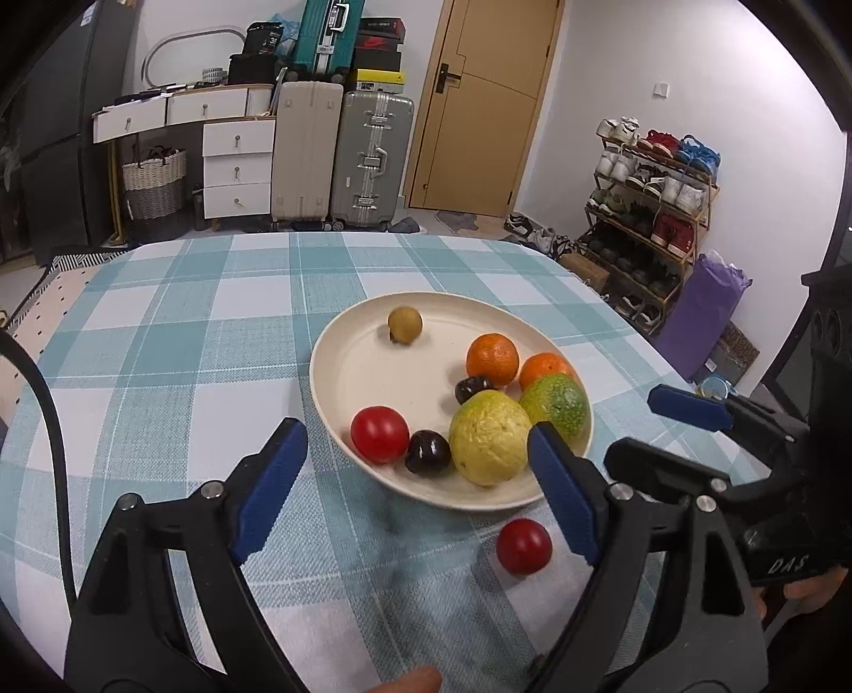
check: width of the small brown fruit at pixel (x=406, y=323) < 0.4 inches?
No.
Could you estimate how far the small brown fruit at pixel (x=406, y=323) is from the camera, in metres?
0.249
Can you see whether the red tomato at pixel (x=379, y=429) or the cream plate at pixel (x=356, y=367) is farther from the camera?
cream plate
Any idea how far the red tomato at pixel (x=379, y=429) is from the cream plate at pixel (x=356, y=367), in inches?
3.0
